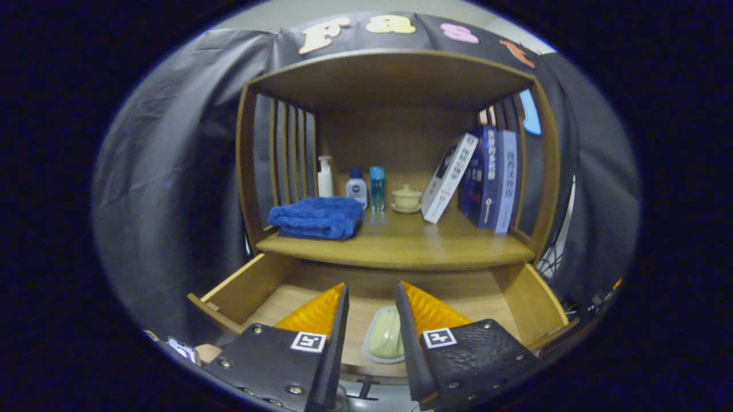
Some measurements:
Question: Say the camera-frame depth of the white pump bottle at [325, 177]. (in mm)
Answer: 528 millimeters

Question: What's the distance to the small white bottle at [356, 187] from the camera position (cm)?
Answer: 53.4 centimeters

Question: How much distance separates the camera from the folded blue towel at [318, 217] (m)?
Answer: 0.338 meters

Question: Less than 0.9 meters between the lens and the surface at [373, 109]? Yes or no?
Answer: yes

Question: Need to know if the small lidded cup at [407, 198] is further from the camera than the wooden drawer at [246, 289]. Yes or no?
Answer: yes

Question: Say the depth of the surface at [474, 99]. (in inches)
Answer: 13.4 inches

